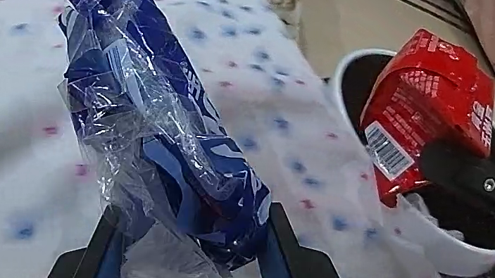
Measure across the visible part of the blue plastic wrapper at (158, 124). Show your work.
Physical size: about 3.5 cm
Edge pixels: (83, 151), (213, 106)
Size in the image = sqrt((213 - 83)^2 + (151 - 106)^2) = 138 px
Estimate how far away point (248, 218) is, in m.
0.098
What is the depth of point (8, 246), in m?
0.140
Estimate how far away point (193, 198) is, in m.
0.094
